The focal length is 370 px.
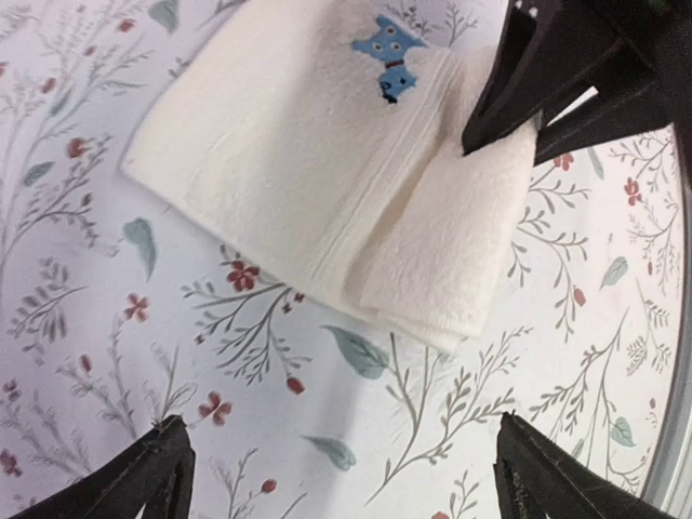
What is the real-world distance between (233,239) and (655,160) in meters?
0.27

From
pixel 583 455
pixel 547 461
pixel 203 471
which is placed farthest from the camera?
pixel 583 455

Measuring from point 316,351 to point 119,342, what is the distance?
87 mm

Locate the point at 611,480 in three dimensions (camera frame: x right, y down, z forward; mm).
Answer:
(165, 139, 155)

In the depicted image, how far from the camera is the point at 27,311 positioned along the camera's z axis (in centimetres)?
13.2

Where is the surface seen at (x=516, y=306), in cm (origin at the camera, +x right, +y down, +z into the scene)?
(8.2, 2.5, 16.0)

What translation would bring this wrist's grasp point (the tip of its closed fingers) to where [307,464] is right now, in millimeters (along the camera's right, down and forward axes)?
(-15, 38, 47)

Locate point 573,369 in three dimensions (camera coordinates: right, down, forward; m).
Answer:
(0.120, 0.060, 0.160)

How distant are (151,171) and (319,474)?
15.3 centimetres

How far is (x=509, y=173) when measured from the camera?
0.12 m

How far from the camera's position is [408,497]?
143mm

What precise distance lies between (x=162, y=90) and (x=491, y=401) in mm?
217

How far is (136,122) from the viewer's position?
15.1 centimetres

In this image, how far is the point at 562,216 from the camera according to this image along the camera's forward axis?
170 millimetres

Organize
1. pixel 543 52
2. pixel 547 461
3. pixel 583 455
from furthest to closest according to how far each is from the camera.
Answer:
pixel 583 455 > pixel 543 52 > pixel 547 461

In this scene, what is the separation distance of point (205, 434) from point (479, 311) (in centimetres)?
12.0

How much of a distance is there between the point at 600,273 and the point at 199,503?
0.766 feet

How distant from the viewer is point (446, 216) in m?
0.13

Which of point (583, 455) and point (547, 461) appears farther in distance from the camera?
point (583, 455)

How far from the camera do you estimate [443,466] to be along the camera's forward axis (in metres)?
0.15

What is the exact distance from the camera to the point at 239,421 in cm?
14.0

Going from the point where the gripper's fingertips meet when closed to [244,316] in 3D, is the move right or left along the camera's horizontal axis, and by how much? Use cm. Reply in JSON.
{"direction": "left", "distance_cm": 4.0}

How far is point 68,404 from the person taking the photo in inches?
5.11

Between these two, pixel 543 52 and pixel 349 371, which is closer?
pixel 543 52

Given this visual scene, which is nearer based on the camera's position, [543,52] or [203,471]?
[543,52]

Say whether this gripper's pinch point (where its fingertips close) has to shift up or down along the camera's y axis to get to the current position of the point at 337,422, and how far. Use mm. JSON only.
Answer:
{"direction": "down", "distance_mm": 19}

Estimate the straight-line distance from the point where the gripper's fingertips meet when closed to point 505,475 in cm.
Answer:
4.7
